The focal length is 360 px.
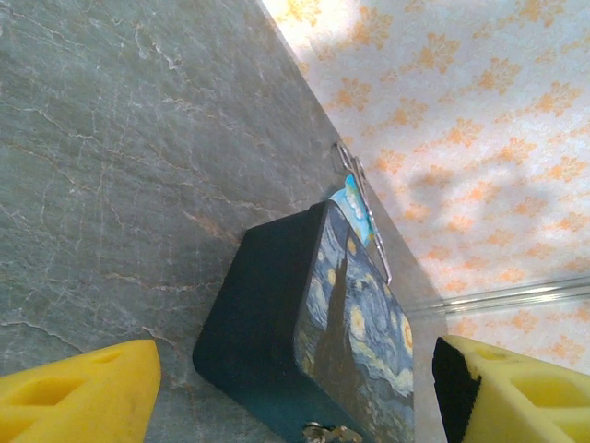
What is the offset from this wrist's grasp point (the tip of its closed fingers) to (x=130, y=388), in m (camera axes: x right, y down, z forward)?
(-0.037, 0.003, -0.013)

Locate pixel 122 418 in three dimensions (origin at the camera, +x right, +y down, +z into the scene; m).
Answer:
(-0.036, 0.042, 0.078)

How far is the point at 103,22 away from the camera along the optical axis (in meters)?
0.224

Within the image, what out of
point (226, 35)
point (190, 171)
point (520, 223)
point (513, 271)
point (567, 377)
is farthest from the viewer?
point (513, 271)

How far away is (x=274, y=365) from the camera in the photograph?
0.179 meters

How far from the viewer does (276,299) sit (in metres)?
0.204

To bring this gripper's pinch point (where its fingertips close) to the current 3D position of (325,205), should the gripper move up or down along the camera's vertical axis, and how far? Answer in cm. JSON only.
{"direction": "up", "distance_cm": 4.6}

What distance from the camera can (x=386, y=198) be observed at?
0.692 m

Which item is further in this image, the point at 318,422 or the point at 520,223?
the point at 520,223

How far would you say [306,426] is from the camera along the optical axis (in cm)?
21.7

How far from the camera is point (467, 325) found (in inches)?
34.91

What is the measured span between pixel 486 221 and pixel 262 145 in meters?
0.548

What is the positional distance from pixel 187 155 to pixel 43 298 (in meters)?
0.133

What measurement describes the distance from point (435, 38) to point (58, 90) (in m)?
0.454

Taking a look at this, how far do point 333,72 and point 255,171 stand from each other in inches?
10.76

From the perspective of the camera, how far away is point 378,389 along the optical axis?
0.236 metres

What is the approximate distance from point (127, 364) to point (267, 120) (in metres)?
0.320

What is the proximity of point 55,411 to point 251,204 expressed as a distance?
25.0 centimetres

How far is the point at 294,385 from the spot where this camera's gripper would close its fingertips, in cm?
10.2

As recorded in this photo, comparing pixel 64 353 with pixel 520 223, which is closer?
pixel 64 353

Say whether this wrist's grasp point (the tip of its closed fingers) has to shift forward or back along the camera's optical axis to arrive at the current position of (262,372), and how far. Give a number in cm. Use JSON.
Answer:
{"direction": "forward", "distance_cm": 9.3}

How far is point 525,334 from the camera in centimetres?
80.5

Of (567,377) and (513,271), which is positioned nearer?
(567,377)

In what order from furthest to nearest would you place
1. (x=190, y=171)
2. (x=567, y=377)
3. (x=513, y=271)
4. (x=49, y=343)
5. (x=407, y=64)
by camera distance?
(x=513, y=271), (x=407, y=64), (x=190, y=171), (x=49, y=343), (x=567, y=377)

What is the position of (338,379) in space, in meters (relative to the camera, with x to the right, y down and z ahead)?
(0.026, 0.085, 0.196)

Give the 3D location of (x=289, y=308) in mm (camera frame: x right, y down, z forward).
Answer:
(0, 45, 191)

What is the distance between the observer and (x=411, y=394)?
0.288 meters
